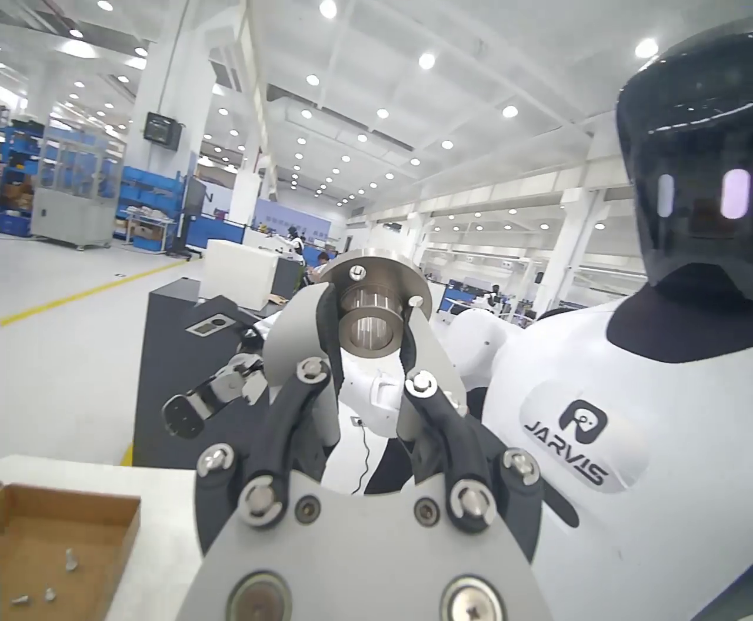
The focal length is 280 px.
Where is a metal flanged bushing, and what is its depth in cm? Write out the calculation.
Position in the image: (375, 283)
Opposite edges: (364, 249), (395, 350)
Size in pixels = √((395 − 364)² + (350 − 249)²) = 106 px
Physical size ≈ 4.8 cm
Depth = focal length × physical size / size in pixels = 280 × 4.8 / 106 = 12.7 cm
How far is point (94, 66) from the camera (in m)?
4.69
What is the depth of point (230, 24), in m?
4.17
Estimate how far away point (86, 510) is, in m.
0.43
